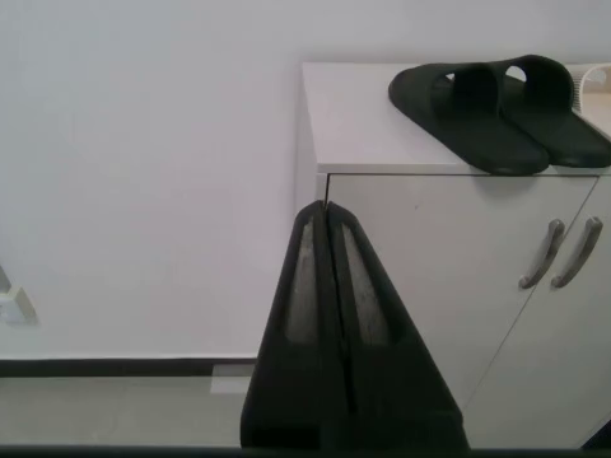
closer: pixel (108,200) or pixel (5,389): Pixel (108,200).
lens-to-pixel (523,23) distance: 53 cm.
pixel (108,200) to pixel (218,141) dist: 20 cm.
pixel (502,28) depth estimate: 53 cm.
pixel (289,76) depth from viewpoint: 53 cm.
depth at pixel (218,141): 58 cm.
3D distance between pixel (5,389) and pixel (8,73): 69 cm.
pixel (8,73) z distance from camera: 50 cm.
